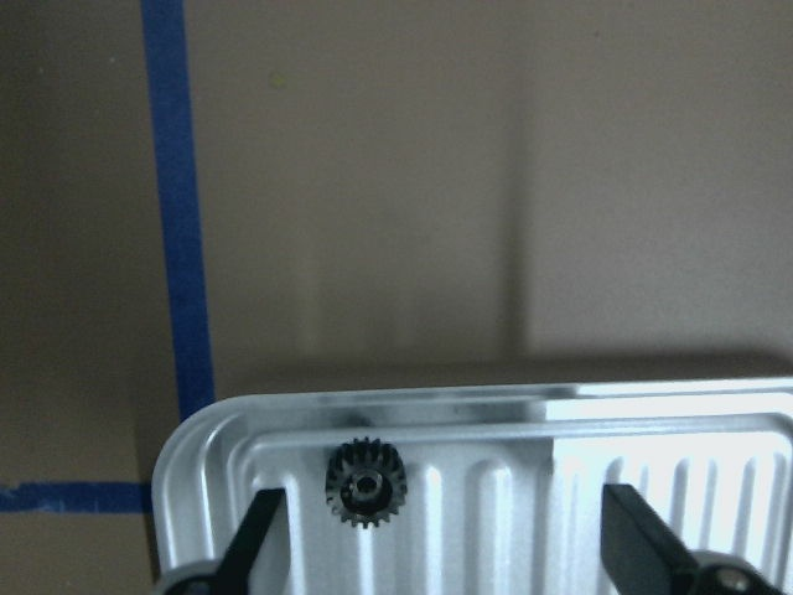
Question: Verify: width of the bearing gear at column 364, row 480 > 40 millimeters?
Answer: No.

